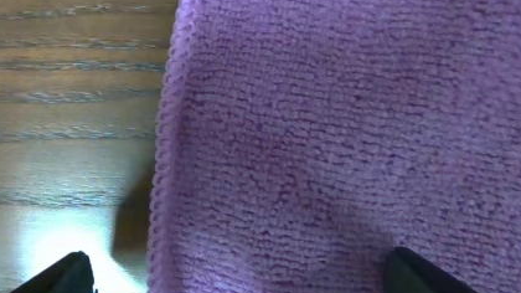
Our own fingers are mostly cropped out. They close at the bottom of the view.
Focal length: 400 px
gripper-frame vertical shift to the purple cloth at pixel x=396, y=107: 4.0cm up
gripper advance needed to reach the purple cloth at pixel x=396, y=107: 1.2cm
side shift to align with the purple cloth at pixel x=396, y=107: 3.7cm to the right
